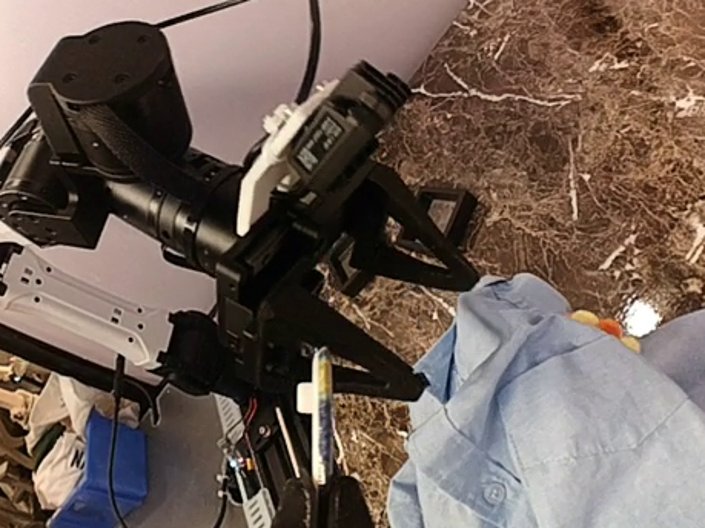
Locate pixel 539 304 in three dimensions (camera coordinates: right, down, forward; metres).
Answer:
(0.127, 0.029, 0.343)

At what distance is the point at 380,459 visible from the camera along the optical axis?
46.4cm

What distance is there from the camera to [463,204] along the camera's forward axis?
0.504m

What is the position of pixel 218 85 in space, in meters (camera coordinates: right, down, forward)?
(-0.175, -0.235, 0.649)

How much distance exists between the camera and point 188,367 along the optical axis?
21.54 inches

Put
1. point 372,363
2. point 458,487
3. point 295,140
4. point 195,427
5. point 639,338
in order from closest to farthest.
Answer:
1. point 295,140
2. point 372,363
3. point 458,487
4. point 639,338
5. point 195,427

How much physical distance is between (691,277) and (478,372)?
7.58 inches

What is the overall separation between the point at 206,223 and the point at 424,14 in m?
0.583

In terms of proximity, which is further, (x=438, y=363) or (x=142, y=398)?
(x=142, y=398)

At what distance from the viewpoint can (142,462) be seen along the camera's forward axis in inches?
30.95

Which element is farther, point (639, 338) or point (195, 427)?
point (195, 427)

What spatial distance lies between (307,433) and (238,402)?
0.137 m

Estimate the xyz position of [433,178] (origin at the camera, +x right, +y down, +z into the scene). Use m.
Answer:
(0.091, -0.094, 0.576)

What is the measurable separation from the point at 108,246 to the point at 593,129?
669mm

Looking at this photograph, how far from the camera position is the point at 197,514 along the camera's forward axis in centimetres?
62.9

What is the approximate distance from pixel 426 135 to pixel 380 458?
0.372m

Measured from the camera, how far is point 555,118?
475 mm

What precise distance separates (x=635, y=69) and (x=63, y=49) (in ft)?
1.510

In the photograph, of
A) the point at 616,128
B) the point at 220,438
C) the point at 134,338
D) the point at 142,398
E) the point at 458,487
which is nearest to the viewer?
the point at 458,487

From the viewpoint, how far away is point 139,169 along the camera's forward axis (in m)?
0.228

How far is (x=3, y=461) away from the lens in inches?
94.07

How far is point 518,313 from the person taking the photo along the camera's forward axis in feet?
0.909

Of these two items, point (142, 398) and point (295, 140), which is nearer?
point (295, 140)
